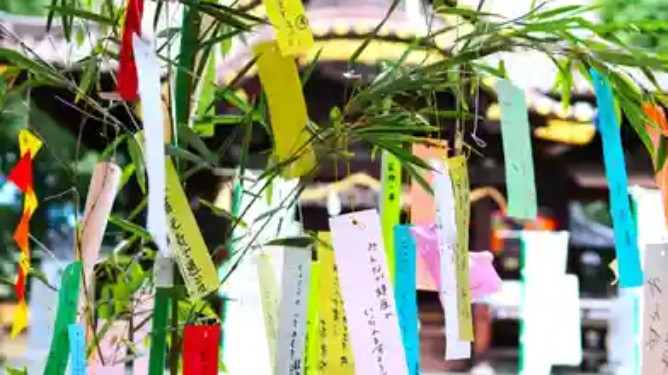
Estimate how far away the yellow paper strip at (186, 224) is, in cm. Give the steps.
Endpoints: (166, 161), (217, 289)
Actual size ≈ 22.0 cm
Size in pixels = sqrt((217 - 166)^2 + (289 - 161)^2) = 138 px
Focal length ≈ 1860 px
Depth = focal length * actual size / size in pixels = 1860 * 22.0 / 138 = 296.5 cm
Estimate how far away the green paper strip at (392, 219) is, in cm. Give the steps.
Endpoints: (393, 154), (390, 274)
Actual size ≈ 22.3 cm
Size in pixels = sqrt((393 - 390)^2 + (274 - 154)^2) = 120 px
Depth = focal length * actual size / size in pixels = 1860 * 22.3 / 120 = 345.6 cm
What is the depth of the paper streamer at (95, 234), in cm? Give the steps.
Endpoints: (117, 164), (81, 306)
Actual size ≈ 24.1 cm
Size in pixels = sqrt((117 - 81)^2 + (306 - 164)^2) = 146 px
Depth = focal length * actual size / size in pixels = 1860 * 24.1 / 146 = 307.0 cm
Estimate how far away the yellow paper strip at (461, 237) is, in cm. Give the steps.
Endpoints: (457, 155), (469, 341)
Actual size ≈ 32.9 cm
Size in pixels = sqrt((469 - 457)^2 + (341 - 155)^2) = 186 px
Depth = focal length * actual size / size in pixels = 1860 * 32.9 / 186 = 329.0 cm
